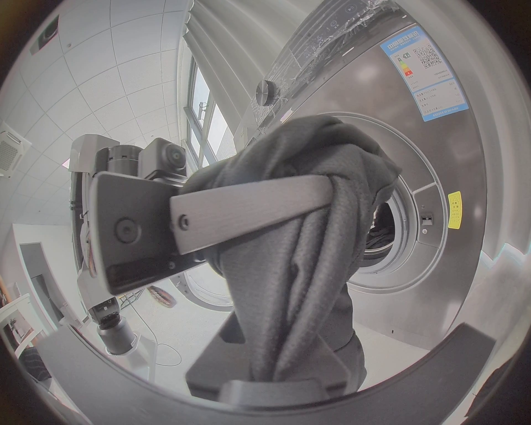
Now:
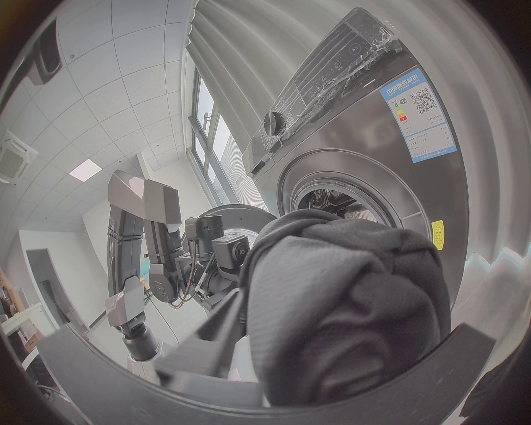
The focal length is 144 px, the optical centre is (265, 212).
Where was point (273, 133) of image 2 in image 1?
[265, 102]
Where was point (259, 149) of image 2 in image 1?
[250, 125]
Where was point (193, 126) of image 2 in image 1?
[188, 117]
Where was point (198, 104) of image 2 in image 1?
[194, 94]
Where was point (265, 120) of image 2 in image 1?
[257, 90]
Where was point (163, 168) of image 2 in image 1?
hidden
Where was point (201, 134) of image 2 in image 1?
[196, 124]
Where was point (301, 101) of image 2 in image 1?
[295, 64]
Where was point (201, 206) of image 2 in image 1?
hidden
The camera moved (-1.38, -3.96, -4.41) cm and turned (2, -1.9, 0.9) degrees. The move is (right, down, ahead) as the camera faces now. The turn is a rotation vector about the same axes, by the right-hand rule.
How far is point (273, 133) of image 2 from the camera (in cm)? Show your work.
Same point in image 1: (265, 102)
Lens distortion: too large to triangulate
Depth ≈ 31.1 cm
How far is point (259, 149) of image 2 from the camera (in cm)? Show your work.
Same point in image 1: (250, 125)
Lens distortion: too large to triangulate
Depth ≈ 42.2 cm
